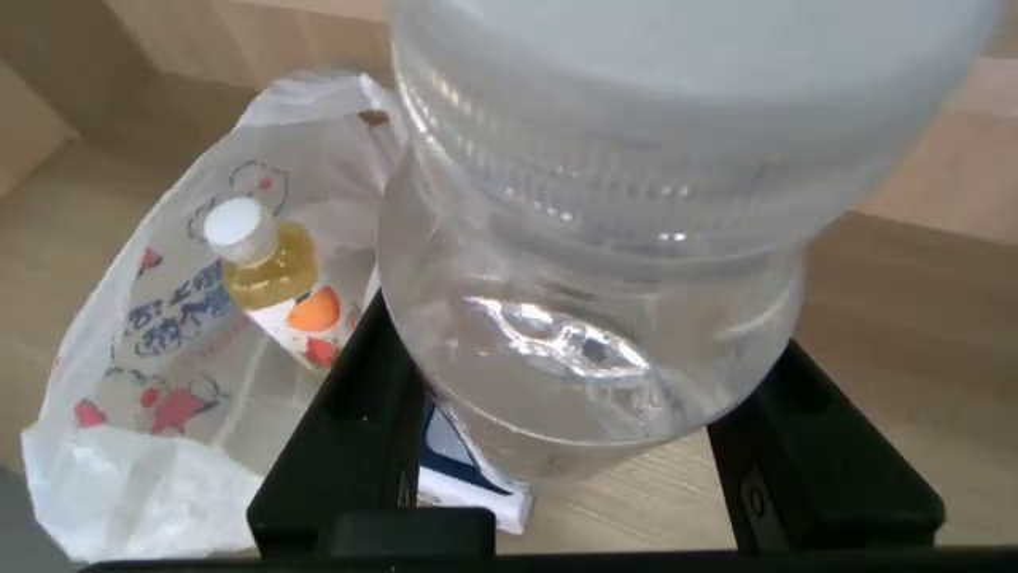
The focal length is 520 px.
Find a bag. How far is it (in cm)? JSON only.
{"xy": [178, 395], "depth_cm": 43.8}
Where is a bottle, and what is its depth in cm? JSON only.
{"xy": [295, 304], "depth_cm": 35.7}
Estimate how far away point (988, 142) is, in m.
0.37
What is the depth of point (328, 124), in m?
0.39
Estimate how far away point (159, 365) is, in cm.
43.4
